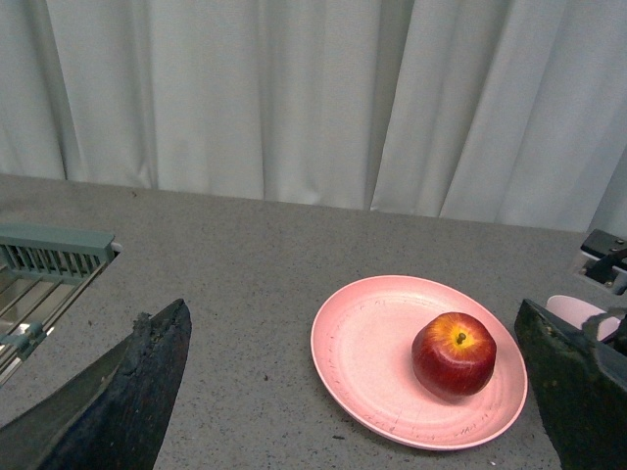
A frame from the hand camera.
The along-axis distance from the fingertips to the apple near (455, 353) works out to 182 millimeters.
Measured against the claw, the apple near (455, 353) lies right.
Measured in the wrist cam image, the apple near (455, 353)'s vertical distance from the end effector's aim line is 205 millimeters down.
